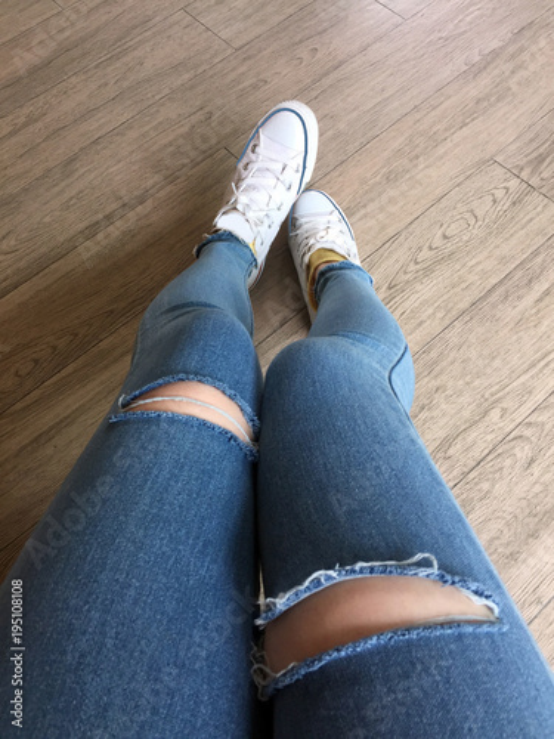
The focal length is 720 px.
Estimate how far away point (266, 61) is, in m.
0.938
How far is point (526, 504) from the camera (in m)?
0.718
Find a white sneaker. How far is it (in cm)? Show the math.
Pixel: (269, 178)
Edge pixels: (248, 287), (299, 102)
Size in pixels = sqrt((299 - 248)^2 + (287 - 102)^2) = 192 px
Real size ≈ 23.0 cm
Depth = focal length * real size / size in pixels = 720 * 23.0 / 192 = 86.2 cm
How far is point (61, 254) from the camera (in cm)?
83.4
